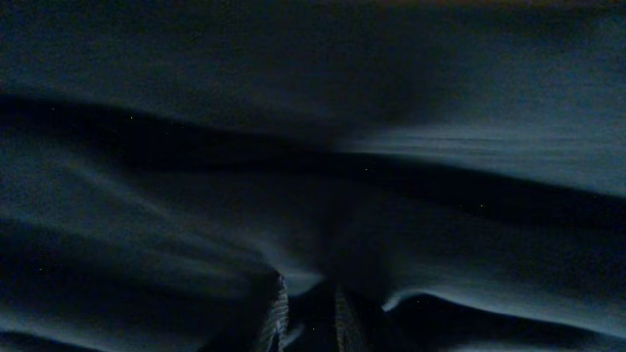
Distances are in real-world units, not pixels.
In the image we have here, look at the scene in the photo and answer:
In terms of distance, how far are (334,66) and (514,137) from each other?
0.132ft

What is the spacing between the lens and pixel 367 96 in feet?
0.213

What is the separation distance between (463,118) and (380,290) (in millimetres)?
54

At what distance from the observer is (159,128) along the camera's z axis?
0.077 meters

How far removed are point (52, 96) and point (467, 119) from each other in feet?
0.311

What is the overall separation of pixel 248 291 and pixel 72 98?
2.77 inches

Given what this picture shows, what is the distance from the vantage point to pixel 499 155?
69 millimetres

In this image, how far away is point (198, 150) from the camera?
7.9 cm

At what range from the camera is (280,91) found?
67 millimetres

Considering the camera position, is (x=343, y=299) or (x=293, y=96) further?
(x=343, y=299)

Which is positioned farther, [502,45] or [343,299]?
[343,299]

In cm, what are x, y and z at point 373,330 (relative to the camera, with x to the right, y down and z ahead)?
(1.2, 3.0, 6.1)

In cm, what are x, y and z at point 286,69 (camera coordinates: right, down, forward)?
(-0.5, -2.1, 6.4)

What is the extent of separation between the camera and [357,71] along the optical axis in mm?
62

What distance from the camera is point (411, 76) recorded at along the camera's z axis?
6.1cm

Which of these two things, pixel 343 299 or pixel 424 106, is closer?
pixel 424 106

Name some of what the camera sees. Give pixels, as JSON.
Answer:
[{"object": "black fabric", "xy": [323, 243]}]

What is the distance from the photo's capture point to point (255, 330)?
62 millimetres
